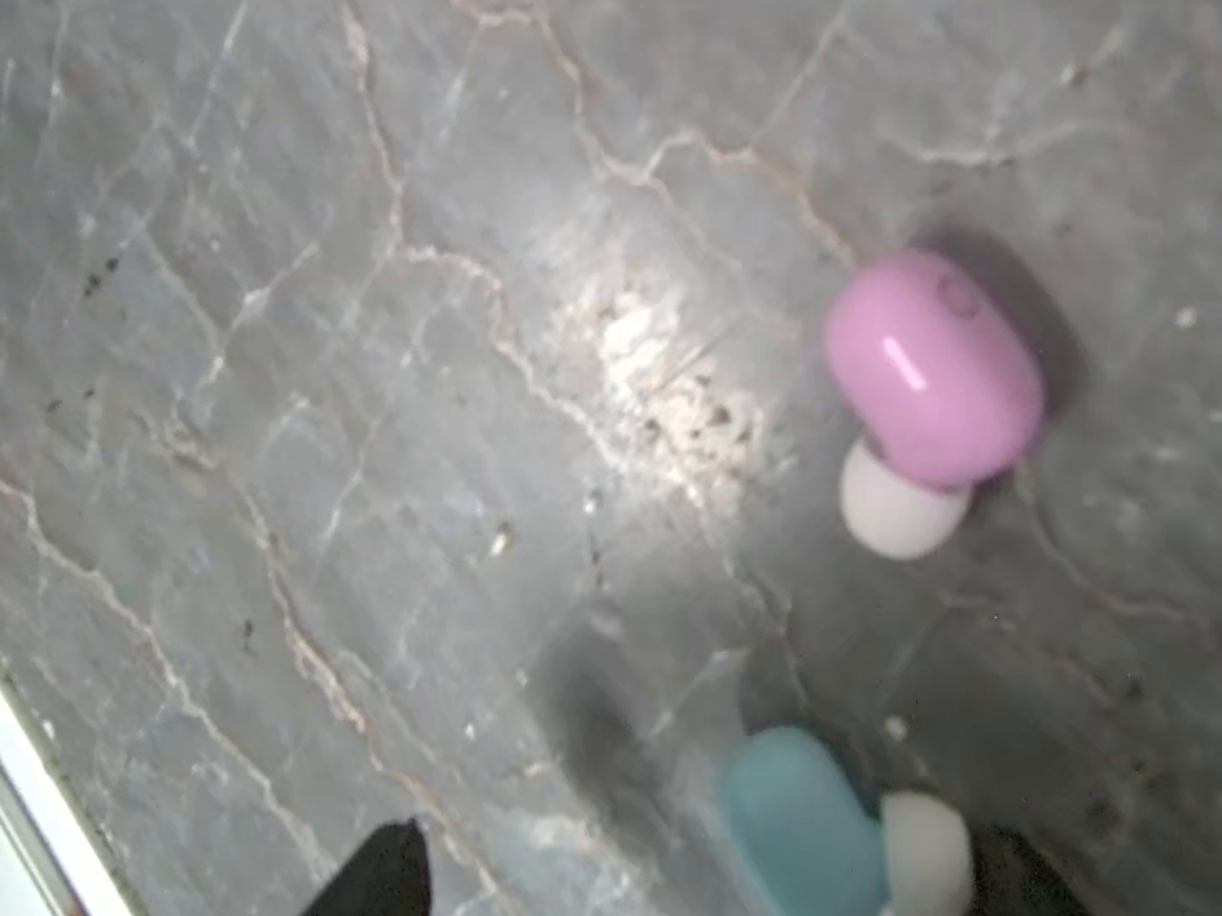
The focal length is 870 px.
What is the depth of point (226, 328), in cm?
12.0
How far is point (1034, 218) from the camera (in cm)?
8.3
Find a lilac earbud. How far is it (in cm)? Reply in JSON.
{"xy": [928, 353], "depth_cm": 7.6}
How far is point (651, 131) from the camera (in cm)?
9.4
